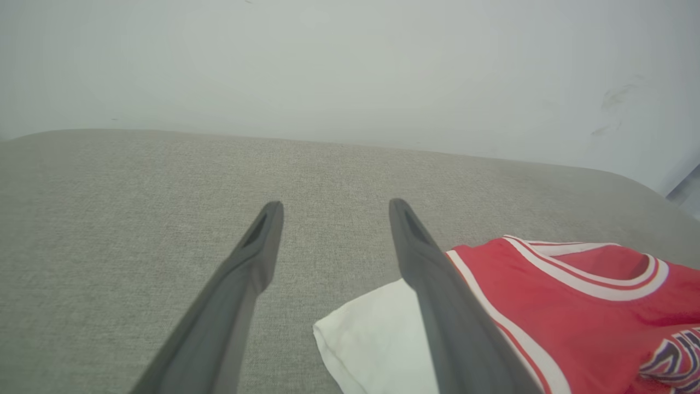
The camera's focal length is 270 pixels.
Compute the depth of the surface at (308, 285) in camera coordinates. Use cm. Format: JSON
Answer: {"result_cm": 20.2}
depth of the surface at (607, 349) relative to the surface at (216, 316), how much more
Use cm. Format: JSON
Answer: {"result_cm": 12.2}
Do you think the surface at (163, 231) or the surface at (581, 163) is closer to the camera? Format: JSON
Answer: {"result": "surface at (163, 231)"}
